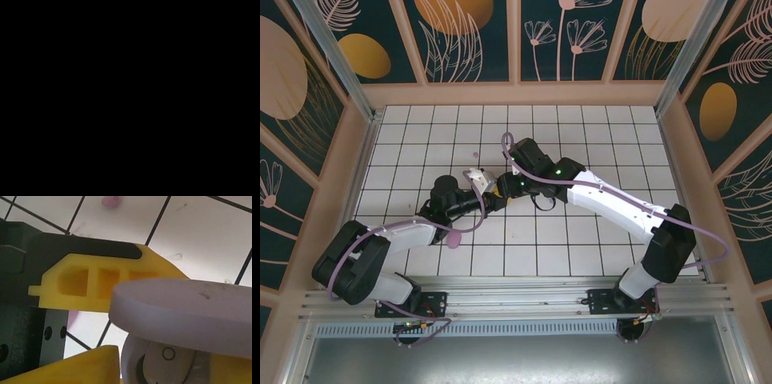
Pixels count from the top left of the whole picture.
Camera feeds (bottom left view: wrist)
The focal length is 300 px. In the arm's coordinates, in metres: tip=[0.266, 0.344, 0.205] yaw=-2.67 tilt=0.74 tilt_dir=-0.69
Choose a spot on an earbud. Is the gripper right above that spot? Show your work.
Earbud: pixel (168, 367)
Spot straight below the gripper: (164, 359)
Gap right in the image ≈ 0.002 m
Gap up in the image ≈ -0.002 m
Image right, in the arm's axes = (cos(yaw), sin(yaw)) = (cos(-2.67), sin(-2.67)) = (-0.891, -0.454)
Image up, in the arm's axes = (-sin(yaw), cos(yaw)) = (0.454, -0.891)
Move = gap right × image right + gap up × image up = 0.002 × (-0.891, -0.454) + (-0.002) × (0.454, -0.891) = (-0.003, 0.001) m
Target = tip + move = (0.266, 0.344) + (-0.003, 0.001) = (0.263, 0.345) m
Distance to move = √((-0.003)² + 0.001²) = 0.003 m
Lined up (within 0.02 m)? 0.003 < 0.02, so yes
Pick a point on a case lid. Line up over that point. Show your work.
Case lid: pixel (222, 318)
Spot straight below the gripper: (164, 359)
Gap right in the image ≈ 0.023 m
Gap up in the image ≈ 0.013 m
Image right, in the arm's axes = (cos(yaw), sin(yaw)) = (cos(-2.67), sin(-2.67)) = (-0.891, -0.454)
Image up, in the arm's axes = (-sin(yaw), cos(yaw)) = (0.454, -0.891)
Move = gap right × image right + gap up × image up = 0.023 × (-0.891, -0.454) + 0.013 × (0.454, -0.891) = (-0.015, -0.022) m
Target = tip + move = (0.266, 0.344) + (-0.015, -0.022) = (0.251, 0.322) m
Distance to move = √((-0.015)² + (-0.022)²) = 0.027 m
Already lined up (within 0.02 m)? 0.027 ≥ 0.02, so no
